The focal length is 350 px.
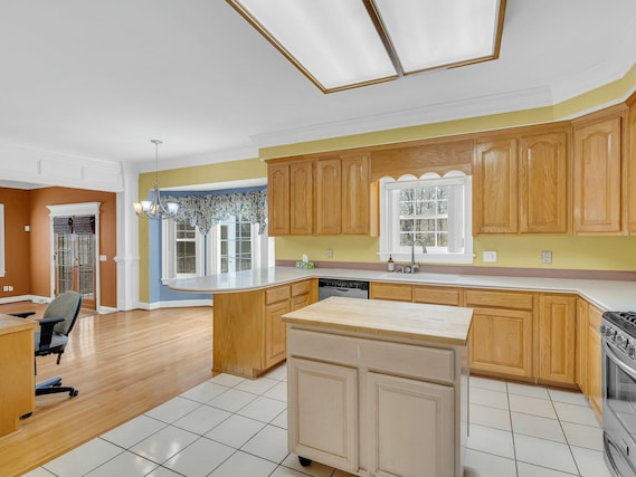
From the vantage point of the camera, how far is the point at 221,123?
13.1 ft

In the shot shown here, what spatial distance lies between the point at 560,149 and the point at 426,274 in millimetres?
1712

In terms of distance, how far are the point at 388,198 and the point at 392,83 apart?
153cm

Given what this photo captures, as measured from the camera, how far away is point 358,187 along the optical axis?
3.98m

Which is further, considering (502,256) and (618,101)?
(502,256)

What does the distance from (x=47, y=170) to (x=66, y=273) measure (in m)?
2.98

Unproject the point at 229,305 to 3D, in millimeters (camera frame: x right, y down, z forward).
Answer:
(-855, 653, 3413)

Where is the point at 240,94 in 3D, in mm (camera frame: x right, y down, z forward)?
(-698, -1313, 3186)

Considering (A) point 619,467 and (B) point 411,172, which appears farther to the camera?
(B) point 411,172

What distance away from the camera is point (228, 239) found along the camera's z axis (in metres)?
6.32

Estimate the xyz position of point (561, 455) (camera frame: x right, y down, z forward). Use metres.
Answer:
(1.48, 1.31, 2.05)

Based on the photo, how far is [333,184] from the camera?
412cm

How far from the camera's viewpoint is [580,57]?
8.24 feet

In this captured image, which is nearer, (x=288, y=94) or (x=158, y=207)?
(x=288, y=94)

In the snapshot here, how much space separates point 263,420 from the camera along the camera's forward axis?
2523 millimetres

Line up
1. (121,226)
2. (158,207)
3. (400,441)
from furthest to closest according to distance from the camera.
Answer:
(121,226) → (158,207) → (400,441)

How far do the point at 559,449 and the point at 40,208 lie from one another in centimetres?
929

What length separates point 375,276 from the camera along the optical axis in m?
3.67

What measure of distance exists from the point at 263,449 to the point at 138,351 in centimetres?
264

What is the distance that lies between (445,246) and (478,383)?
1501 millimetres

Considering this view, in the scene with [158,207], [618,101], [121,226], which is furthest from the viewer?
[121,226]

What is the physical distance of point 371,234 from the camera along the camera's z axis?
402cm

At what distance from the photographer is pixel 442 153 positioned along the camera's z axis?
3.60 metres
